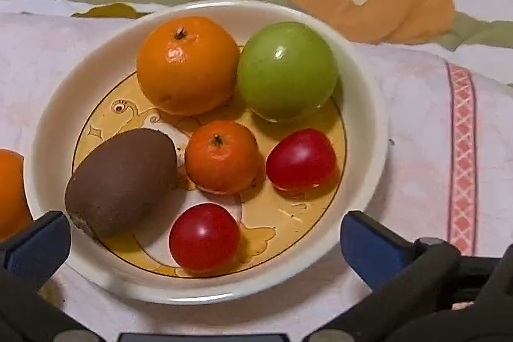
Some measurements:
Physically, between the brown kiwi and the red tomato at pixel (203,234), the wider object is the brown kiwi.
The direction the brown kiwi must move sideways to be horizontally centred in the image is right.
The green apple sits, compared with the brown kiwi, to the right in the photo.
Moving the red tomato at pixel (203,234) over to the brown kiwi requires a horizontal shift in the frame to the left.
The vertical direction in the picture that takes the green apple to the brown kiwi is down.
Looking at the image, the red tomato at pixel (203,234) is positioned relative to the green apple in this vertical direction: down.
